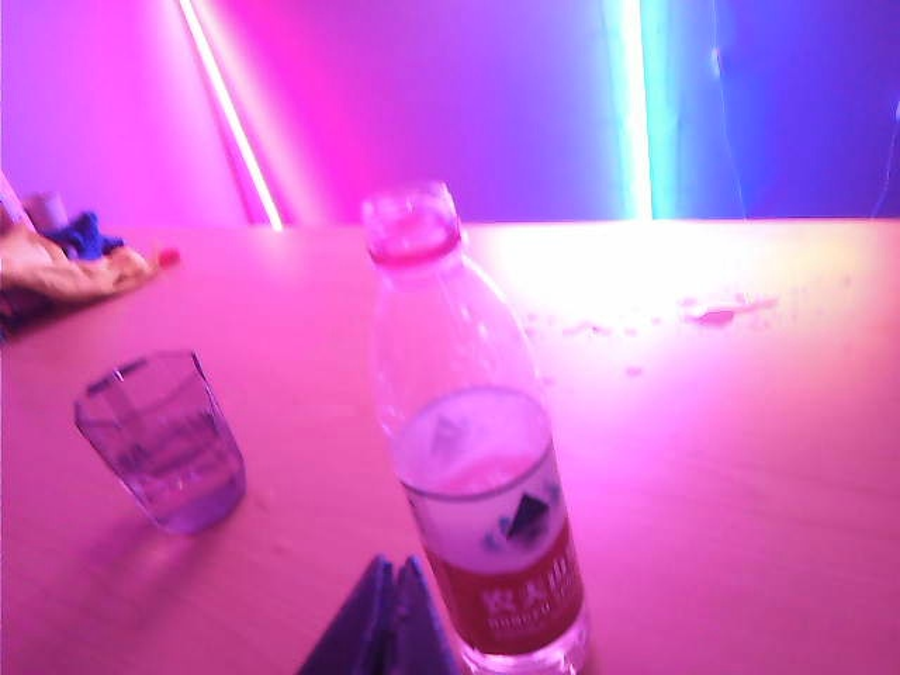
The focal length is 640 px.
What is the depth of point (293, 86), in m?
2.181
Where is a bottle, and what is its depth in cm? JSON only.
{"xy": [478, 466], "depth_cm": 22.8}
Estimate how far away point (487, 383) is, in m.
0.226
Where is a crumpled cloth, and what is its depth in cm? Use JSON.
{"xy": [56, 259], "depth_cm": 92.5}
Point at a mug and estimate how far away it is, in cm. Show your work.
Pixel: (162, 440)
Edges: (124, 365), (201, 529)
Size in pixels = sqrt((201 - 124)^2 + (529 - 365)^2) = 181 px
Physical size: about 12.3 cm
Depth = focal length * physical size / size in pixels = 640 * 12.3 / 181 = 43.5 cm
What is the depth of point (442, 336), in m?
0.221
